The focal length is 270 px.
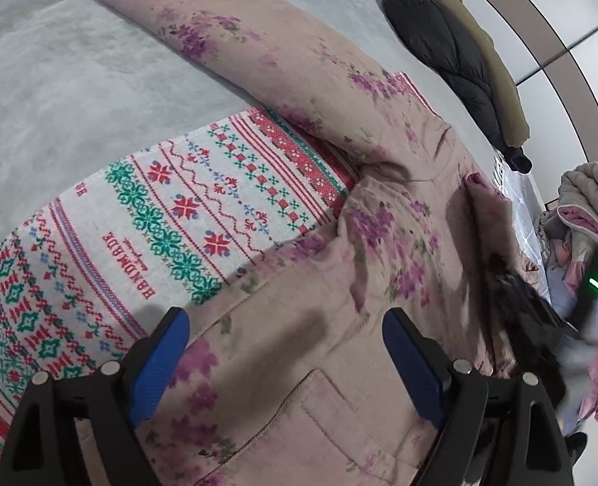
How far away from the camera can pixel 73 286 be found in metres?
0.098

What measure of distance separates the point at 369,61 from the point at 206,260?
0.944 ft

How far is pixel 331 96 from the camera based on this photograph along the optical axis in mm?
189

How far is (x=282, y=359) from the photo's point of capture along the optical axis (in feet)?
0.388

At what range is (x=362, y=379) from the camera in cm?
13.9

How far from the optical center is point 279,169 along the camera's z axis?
0.183 m

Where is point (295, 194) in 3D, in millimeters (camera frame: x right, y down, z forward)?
(-2, -33, 184)

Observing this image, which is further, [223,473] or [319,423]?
[319,423]

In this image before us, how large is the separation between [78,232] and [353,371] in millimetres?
165

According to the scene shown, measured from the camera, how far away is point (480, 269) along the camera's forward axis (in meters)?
0.265

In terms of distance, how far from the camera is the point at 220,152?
0.165m

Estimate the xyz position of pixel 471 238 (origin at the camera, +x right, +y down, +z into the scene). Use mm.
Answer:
(197, -5, 267)

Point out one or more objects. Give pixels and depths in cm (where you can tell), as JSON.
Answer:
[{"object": "floral garment", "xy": [384, 244], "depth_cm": 16.7}, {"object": "dark jacket", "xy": [455, 48], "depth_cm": 45.5}, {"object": "patterned blanket", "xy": [171, 208], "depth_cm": 13.7}, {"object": "bed", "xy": [20, 106]}]

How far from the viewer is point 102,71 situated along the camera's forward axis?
5.27 inches

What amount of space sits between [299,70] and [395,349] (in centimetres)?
19.8

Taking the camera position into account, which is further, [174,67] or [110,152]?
[174,67]

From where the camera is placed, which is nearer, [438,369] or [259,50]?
[438,369]

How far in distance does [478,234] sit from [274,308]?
267mm
